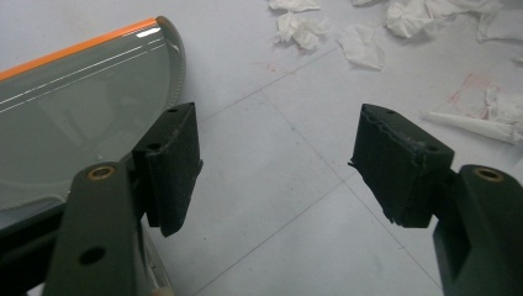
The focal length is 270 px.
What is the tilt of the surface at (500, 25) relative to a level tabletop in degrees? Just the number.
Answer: 4
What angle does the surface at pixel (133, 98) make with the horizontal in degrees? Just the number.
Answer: 0
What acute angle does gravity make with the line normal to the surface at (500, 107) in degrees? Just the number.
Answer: 8
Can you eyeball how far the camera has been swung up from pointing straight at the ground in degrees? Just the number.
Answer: 28
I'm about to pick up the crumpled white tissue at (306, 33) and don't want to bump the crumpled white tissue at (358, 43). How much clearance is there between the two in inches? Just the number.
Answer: 0.5
